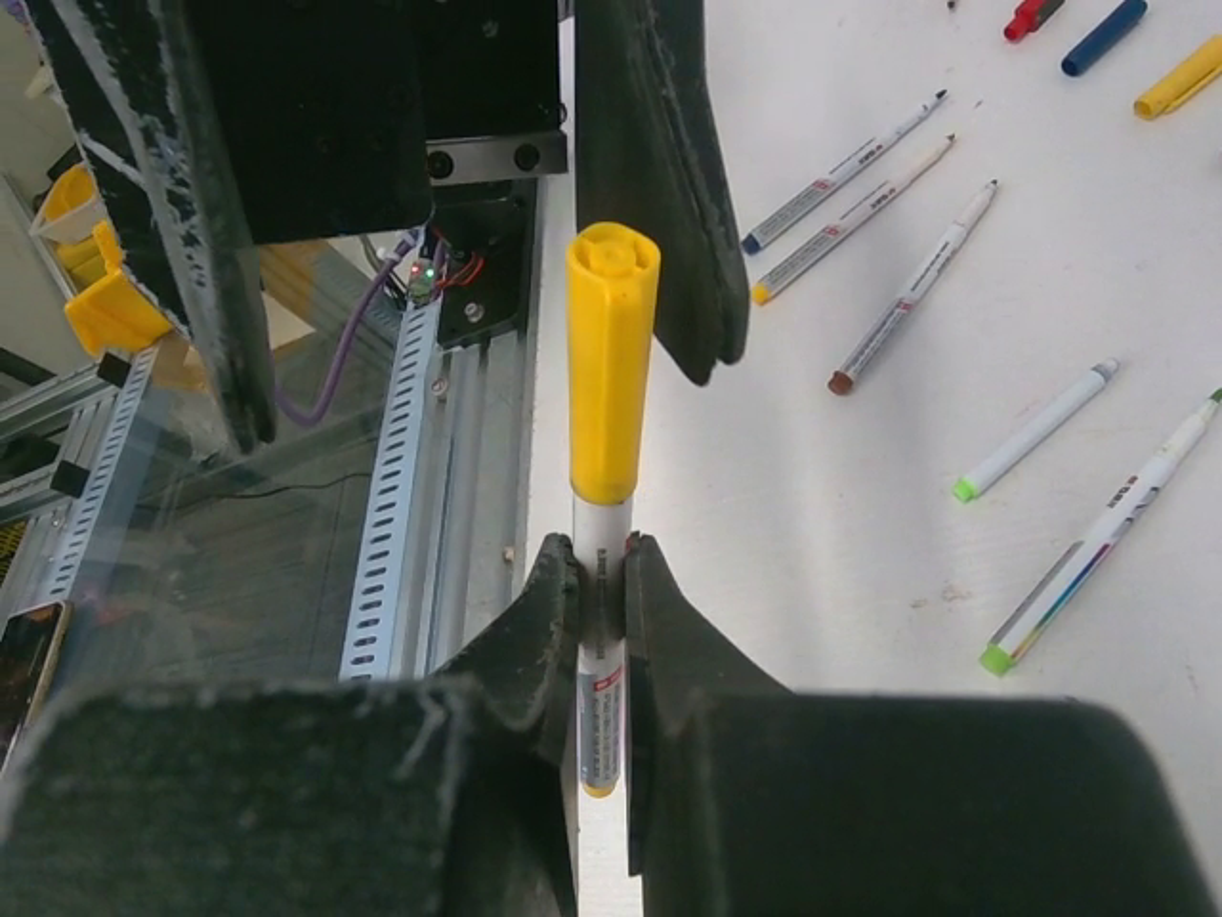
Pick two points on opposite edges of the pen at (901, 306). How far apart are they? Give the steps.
Physical span: about 13.2 cm
Opposite edges: (834, 393), (998, 184)
Span in pixels = sqrt((998 - 834)^2 + (393 - 184)^2) = 266 px
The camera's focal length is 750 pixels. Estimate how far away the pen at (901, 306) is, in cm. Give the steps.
Depth = focal length * physical span / span in pixels = 750 * 13.2 / 266 = 37.2 cm
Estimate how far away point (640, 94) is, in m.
0.12
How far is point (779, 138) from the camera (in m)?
0.45
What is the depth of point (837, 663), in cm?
29.9
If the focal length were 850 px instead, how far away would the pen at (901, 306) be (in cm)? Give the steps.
Depth = focal length * physical span / span in pixels = 850 * 13.2 / 266 = 42.2 cm
